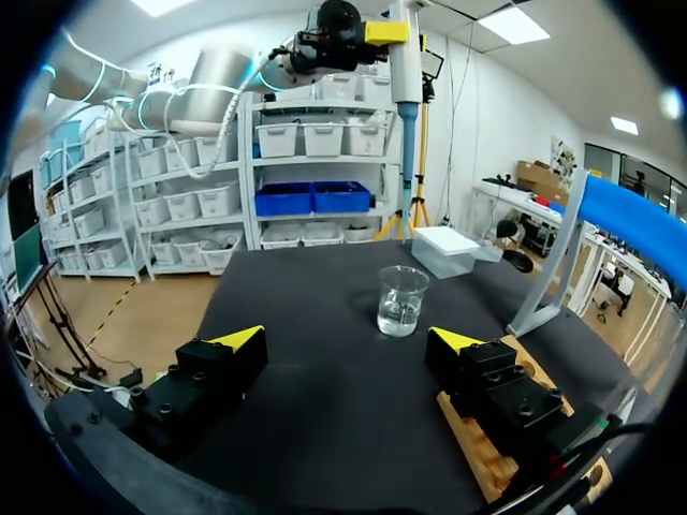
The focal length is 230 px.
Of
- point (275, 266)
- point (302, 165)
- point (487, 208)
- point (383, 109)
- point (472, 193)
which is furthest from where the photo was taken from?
point (487, 208)

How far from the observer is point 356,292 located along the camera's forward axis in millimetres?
394

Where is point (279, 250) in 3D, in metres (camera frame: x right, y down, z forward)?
(-0.168, 0.000, 0.540)

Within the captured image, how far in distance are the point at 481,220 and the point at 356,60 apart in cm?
296.5

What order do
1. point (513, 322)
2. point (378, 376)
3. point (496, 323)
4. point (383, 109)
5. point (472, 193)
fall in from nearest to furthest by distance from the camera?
point (378, 376), point (513, 322), point (496, 323), point (383, 109), point (472, 193)

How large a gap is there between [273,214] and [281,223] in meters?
0.40

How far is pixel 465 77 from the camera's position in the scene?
1843mm

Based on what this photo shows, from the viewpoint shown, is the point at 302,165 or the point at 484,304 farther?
the point at 302,165

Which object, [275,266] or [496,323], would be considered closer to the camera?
[496,323]

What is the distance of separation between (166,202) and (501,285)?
2253mm

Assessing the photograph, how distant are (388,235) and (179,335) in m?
1.91

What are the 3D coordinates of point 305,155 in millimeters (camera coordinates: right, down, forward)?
(-320, -715, 1575)

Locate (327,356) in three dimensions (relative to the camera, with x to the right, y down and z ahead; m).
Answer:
(-0.025, 0.134, 0.264)

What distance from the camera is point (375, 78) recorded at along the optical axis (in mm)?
1325

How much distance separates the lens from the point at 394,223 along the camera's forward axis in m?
1.71

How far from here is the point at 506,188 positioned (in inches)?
67.79

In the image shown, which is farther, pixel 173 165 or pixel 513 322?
pixel 173 165

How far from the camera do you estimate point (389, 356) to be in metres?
0.26

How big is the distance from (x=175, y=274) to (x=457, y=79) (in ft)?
12.09

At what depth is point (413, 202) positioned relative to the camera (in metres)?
1.88

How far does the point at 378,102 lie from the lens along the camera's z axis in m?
1.43

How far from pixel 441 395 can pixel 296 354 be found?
18.2 cm

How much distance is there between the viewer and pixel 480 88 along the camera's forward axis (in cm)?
192.1
